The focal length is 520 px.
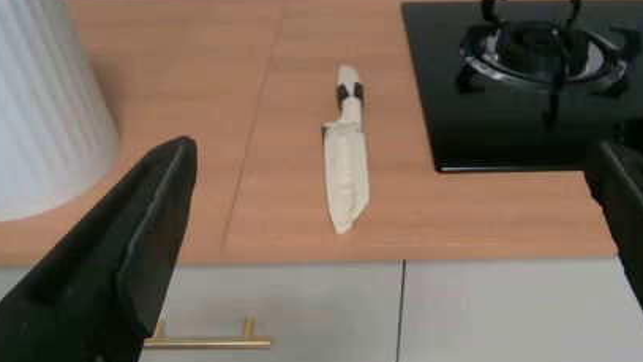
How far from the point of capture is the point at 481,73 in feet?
1.945

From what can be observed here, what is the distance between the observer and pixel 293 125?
0.543 metres

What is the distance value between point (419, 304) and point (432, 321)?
42 mm

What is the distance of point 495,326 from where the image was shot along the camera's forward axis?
53.2 cm

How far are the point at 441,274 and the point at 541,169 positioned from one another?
13.5cm

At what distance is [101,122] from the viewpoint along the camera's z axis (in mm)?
505

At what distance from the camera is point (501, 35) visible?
637 mm

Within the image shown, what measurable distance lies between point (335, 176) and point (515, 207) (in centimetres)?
15.9

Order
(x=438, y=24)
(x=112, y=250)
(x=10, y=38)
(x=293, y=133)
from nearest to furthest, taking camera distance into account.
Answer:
(x=112, y=250), (x=10, y=38), (x=293, y=133), (x=438, y=24)

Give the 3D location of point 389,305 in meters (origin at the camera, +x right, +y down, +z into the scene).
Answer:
(0.067, 0.122, 0.501)

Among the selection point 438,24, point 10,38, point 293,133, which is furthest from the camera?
point 438,24

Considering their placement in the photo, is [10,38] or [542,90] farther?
[542,90]

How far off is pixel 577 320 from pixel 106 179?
49.3cm

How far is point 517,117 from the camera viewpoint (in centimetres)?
52.7

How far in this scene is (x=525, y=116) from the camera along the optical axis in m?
0.528

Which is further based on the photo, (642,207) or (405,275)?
(405,275)

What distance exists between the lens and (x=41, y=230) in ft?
1.490

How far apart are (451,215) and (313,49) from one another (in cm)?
32.9

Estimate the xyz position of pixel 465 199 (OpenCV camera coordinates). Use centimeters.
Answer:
(12.7, 1.7, 44.4)

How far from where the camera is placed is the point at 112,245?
0.295ft

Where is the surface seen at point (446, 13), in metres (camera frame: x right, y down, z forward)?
(0.180, -0.242, 0.721)

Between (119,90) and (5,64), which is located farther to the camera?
(119,90)

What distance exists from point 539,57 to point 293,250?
38.5 cm
